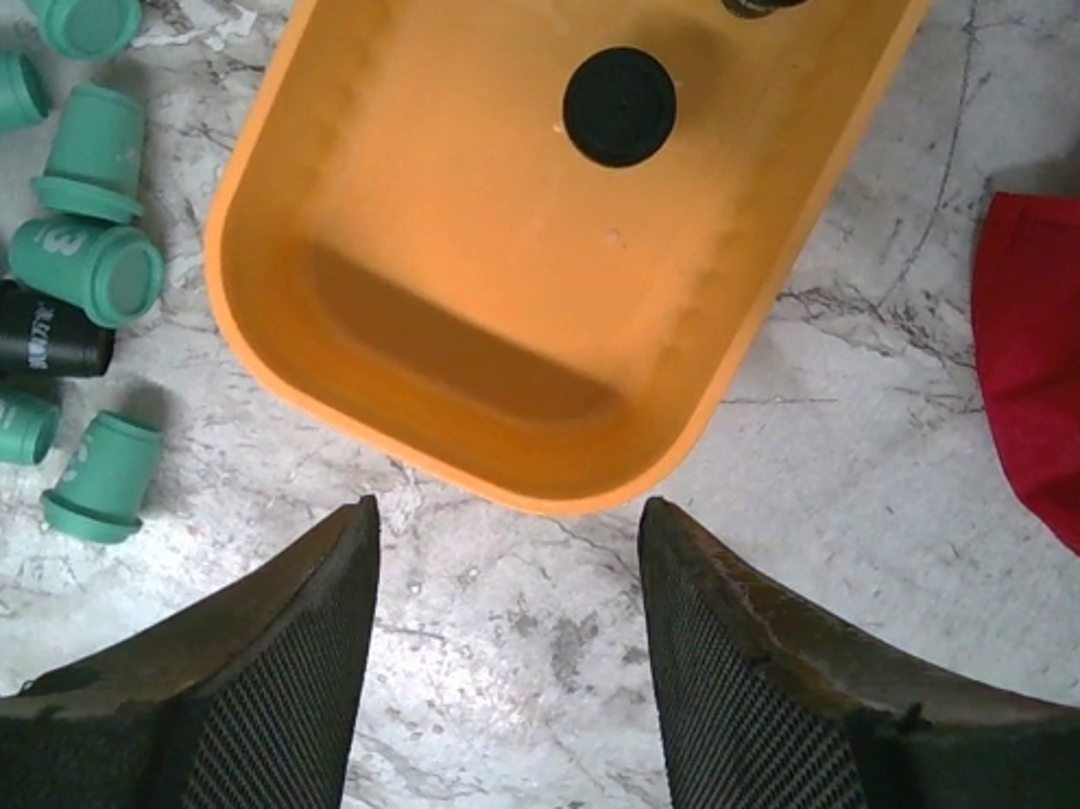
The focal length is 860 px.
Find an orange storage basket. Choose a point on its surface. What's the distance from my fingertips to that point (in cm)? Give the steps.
Where the fingertips would meet: pixel (488, 527), depth ≈ 14.9 cm
Orange storage basket: pixel (452, 310), depth ≈ 32.1 cm
Ahead = object depth - fingertip depth = 32.1 - 14.9 = 17.2 cm
Right of the fingertips ≈ -2.0 cm
Down from the fingertips ≈ -6.0 cm
Straight-line distance = sqrt(ahead^2 + right^2 + down^2) = sqrt(17.2^2 + (-2.0)^2 + (-6.0)^2) = 18.3 cm
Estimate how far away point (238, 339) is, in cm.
25.9
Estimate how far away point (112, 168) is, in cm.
29.1
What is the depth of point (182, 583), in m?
0.341
